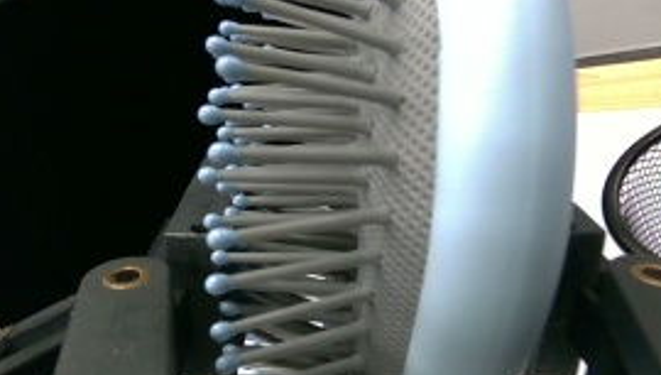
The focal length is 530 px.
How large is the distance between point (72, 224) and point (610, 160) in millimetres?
1110

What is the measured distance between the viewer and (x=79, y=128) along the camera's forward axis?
3.784 ft

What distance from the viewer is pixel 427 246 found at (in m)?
0.07

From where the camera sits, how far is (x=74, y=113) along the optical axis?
3.746 feet

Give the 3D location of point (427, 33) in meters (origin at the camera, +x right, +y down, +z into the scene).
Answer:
(0.012, -0.020, 0.068)

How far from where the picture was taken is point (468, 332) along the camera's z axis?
0.211 feet

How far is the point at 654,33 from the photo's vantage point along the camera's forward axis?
1.32 m

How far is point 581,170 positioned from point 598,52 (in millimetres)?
1278

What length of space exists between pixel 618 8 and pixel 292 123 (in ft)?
4.94

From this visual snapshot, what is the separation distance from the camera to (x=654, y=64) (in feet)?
1.40

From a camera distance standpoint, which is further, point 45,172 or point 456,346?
point 45,172

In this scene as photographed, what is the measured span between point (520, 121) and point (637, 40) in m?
1.56

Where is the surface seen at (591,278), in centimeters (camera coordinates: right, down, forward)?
(3.9, 1.4, 8.2)

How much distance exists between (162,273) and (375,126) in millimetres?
37

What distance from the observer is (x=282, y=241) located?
0.08m

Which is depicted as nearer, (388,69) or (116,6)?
(388,69)

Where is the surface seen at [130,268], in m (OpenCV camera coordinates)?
(-0.029, 0.012, 0.079)

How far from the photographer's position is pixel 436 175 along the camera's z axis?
0.209ft

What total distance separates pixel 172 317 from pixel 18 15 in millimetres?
1209

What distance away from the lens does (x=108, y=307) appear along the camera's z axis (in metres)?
0.07

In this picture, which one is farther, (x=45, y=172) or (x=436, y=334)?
(x=45, y=172)
